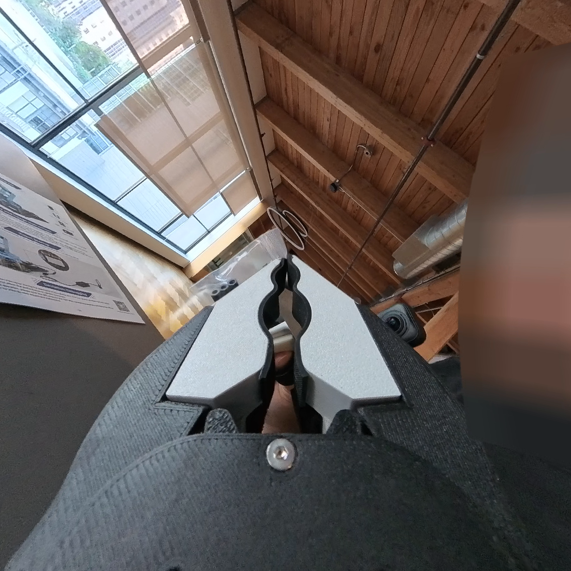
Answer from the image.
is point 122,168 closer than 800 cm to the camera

yes

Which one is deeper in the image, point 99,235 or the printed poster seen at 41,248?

point 99,235

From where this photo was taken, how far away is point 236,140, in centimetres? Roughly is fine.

approximately 451 cm

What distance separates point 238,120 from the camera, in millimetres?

approximately 4083 mm

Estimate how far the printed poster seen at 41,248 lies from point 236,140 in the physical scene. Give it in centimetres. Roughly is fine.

approximately 498 cm

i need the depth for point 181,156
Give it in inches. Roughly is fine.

approximately 157 in

